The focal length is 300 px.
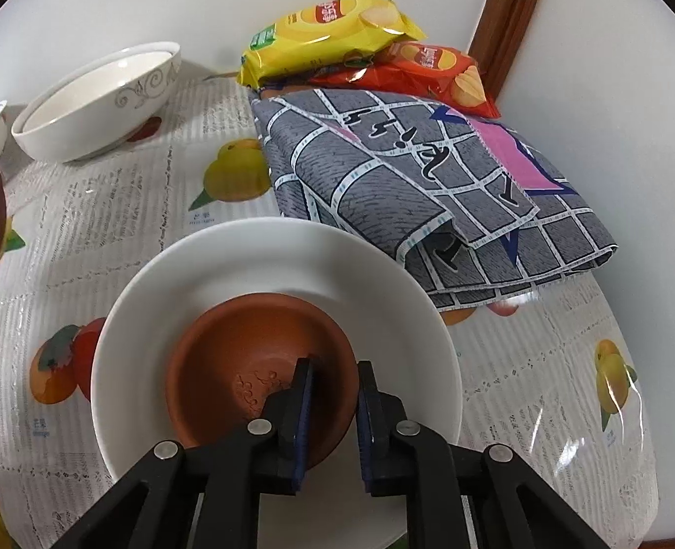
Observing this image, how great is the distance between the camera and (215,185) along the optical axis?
0.20 metres

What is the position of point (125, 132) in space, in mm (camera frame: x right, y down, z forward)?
(-186, -130, 200)

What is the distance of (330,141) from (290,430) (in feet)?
0.43

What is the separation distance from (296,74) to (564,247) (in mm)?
297

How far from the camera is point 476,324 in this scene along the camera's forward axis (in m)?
0.17

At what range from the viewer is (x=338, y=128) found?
191mm

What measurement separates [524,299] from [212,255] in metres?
0.20

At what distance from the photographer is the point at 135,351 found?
0.09m

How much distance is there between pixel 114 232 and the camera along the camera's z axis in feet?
0.55

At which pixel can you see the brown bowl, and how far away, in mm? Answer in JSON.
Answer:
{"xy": [259, 366], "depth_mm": 115}

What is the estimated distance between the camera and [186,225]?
0.579ft

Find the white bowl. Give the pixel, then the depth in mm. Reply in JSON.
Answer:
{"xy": [143, 367], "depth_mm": 87}

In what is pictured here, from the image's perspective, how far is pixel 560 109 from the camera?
30.3 cm

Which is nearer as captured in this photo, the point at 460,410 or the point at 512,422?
the point at 460,410

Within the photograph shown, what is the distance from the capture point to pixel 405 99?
0.22 meters

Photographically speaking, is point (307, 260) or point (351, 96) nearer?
point (307, 260)

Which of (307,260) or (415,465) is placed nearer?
(415,465)

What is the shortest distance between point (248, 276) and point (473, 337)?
131 mm

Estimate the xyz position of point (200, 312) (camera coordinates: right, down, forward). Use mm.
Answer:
(-53, 14, 109)
